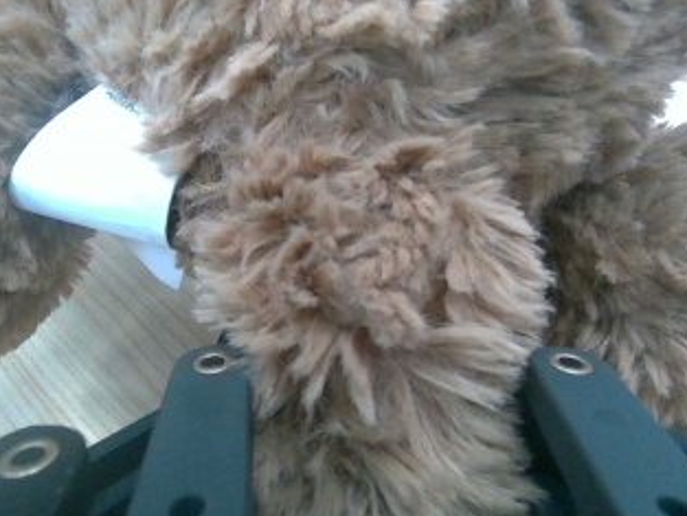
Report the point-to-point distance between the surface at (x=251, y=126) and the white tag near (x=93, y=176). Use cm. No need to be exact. 3
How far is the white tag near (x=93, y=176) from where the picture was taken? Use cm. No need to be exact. 9
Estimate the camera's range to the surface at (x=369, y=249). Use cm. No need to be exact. 8
